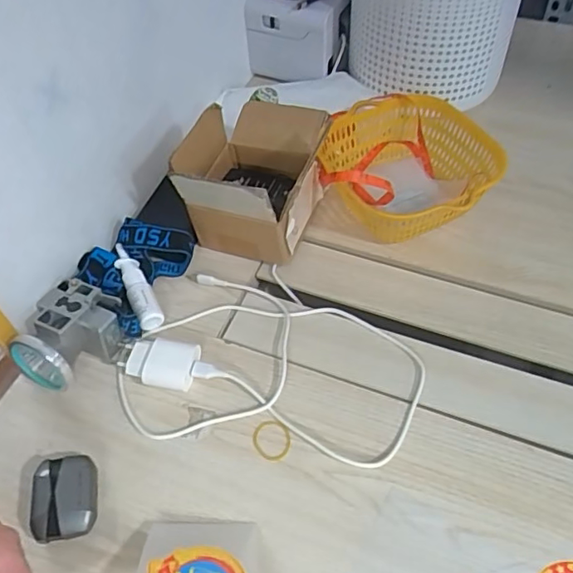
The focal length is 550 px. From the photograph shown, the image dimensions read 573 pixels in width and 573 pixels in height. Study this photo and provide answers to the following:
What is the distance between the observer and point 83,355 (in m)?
0.505

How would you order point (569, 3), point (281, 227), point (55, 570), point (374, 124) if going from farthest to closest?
point (569, 3)
point (374, 124)
point (281, 227)
point (55, 570)

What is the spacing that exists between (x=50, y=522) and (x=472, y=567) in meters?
0.305

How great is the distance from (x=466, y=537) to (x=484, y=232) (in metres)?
0.318

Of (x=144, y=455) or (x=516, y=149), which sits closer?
(x=144, y=455)

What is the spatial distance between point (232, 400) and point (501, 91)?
550 millimetres

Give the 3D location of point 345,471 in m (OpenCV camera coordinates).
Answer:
(0.046, 0.146, 0.436)

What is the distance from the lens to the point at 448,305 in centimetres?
53.3

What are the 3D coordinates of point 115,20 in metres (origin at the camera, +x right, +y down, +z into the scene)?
(-0.151, -0.234, 0.484)

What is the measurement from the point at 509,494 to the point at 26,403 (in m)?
0.404

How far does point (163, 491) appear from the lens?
0.433 meters

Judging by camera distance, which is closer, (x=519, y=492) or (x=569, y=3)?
(x=519, y=492)

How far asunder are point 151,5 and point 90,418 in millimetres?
399

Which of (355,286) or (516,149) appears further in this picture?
(516,149)

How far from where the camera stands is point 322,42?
699 millimetres

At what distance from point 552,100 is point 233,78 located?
1.408ft

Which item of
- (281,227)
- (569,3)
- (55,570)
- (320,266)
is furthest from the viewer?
(569,3)

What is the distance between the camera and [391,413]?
1.524 feet

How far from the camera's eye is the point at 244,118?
1.989 feet

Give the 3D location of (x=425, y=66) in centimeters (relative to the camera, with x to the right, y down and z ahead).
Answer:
(16.4, -26.0, 64.6)

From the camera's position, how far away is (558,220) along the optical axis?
1.993ft

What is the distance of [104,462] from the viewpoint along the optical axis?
1.467 ft

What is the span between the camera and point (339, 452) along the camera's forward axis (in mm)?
445
